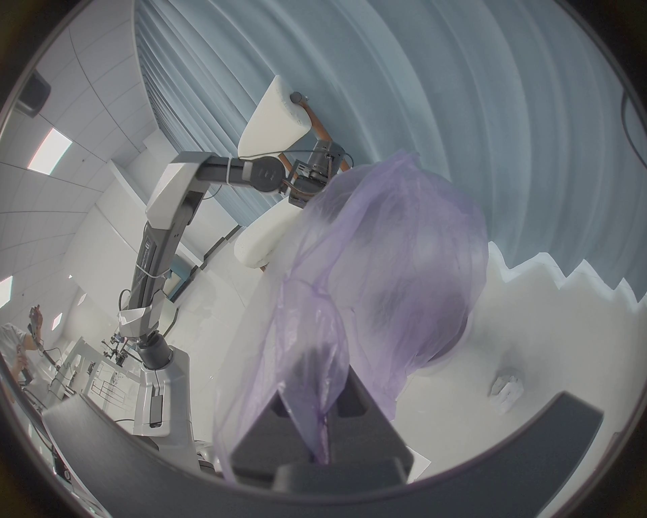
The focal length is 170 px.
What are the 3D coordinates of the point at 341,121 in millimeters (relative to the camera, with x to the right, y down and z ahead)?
(65, -479, 505)

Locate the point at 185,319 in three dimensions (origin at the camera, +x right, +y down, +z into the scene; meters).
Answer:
(-1.754, 0.766, 1.795)

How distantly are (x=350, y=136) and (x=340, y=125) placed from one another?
0.05 metres

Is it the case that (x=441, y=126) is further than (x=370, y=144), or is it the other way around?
(x=370, y=144)

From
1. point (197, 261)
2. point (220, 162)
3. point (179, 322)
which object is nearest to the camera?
point (220, 162)

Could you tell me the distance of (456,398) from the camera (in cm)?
30.1

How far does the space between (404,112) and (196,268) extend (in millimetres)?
3603

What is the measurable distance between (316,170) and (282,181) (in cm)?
6.5

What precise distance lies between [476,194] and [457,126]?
206 mm

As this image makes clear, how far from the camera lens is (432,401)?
332 millimetres

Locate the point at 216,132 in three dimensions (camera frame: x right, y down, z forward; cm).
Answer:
(-73.2, -87.5, 91.1)

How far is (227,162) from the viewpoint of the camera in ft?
0.76

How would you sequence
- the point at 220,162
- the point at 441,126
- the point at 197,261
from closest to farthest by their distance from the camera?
the point at 220,162, the point at 441,126, the point at 197,261

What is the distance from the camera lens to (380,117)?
15.55 inches

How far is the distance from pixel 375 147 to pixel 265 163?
0.37 meters

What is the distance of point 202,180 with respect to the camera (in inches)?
9.20

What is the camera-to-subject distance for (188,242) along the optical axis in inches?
103.77

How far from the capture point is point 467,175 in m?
0.36

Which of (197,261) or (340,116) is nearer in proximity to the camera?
(340,116)

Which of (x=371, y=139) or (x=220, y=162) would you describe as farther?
(x=371, y=139)

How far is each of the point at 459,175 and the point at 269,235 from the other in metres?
0.53

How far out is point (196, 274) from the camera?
2.77 metres

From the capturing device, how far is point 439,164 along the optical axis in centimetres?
37.9
